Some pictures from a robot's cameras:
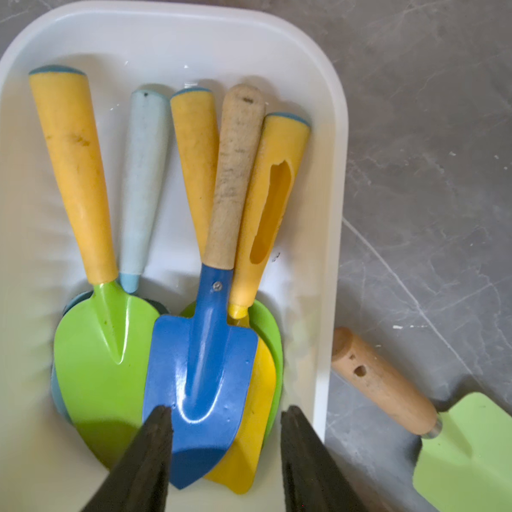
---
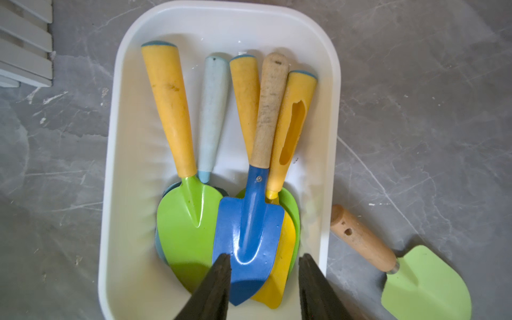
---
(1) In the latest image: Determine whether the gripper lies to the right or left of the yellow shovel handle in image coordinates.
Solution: Right
